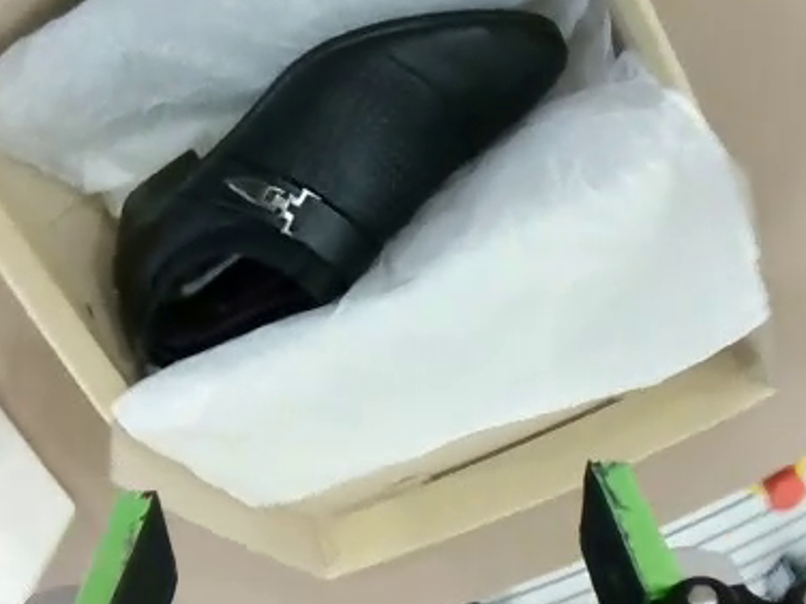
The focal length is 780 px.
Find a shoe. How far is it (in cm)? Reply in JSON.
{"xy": [243, 236], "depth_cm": 37.2}
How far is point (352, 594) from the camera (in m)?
0.58
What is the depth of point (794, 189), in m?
0.44
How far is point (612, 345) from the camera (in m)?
0.42
